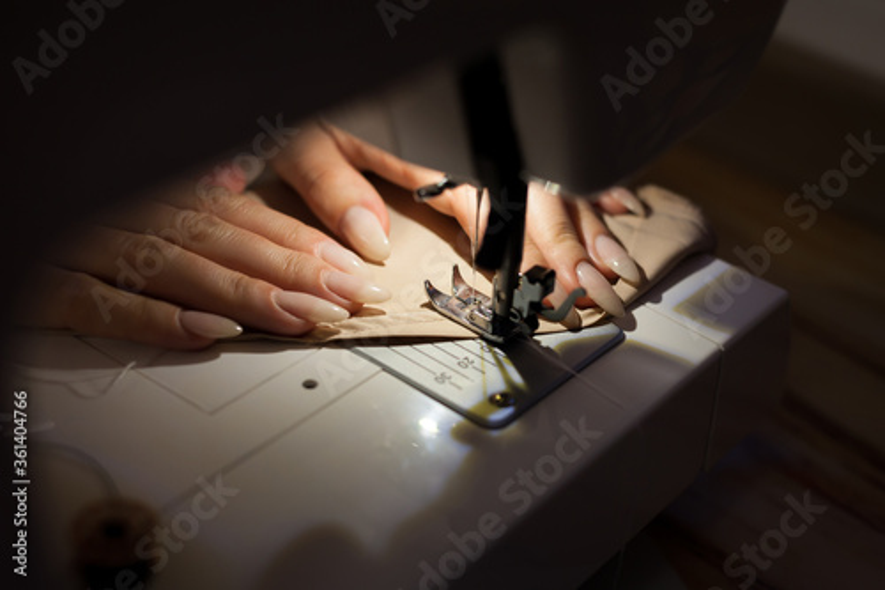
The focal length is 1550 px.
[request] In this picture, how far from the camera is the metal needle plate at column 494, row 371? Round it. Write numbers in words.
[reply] forty-five centimetres
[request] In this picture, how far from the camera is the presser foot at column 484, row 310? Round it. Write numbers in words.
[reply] forty-seven centimetres
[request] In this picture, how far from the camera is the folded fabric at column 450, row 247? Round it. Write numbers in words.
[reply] fifty centimetres
